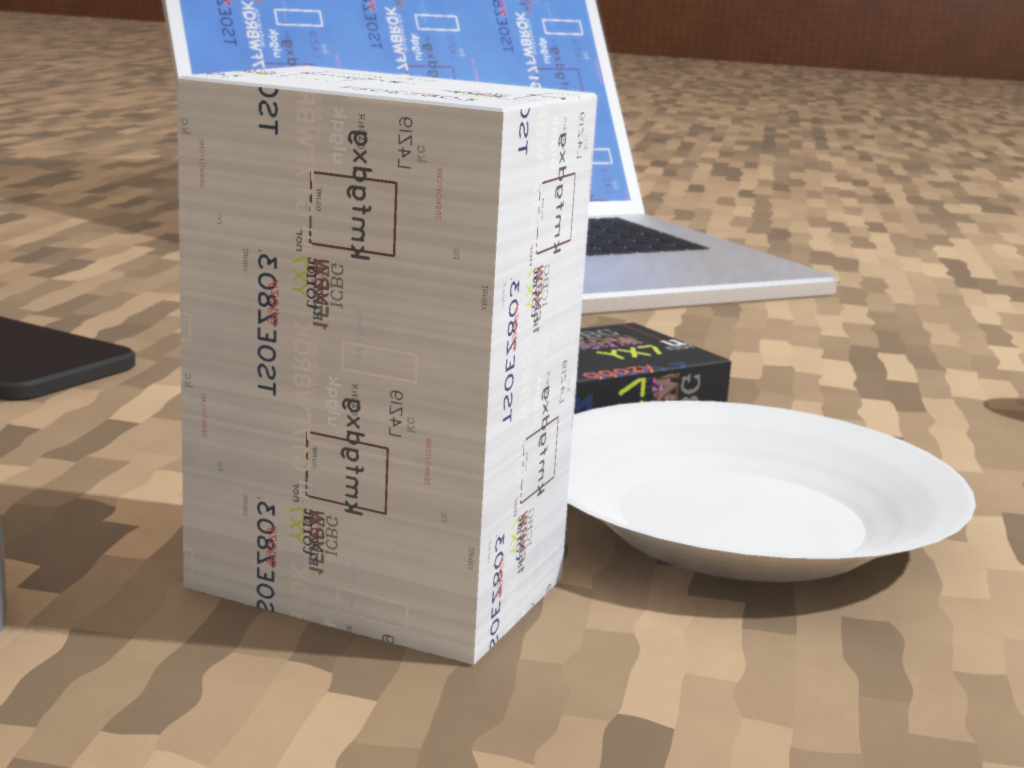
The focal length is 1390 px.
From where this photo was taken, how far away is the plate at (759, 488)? 0.507 meters
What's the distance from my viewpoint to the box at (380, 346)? 0.362 meters
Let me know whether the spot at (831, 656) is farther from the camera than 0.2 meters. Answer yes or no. Yes
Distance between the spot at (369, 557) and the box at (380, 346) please 0.060 meters
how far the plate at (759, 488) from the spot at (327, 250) 0.214 meters
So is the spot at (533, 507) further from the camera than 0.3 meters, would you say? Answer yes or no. Yes
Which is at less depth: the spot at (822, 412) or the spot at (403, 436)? The spot at (403, 436)
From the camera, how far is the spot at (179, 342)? 0.664 meters
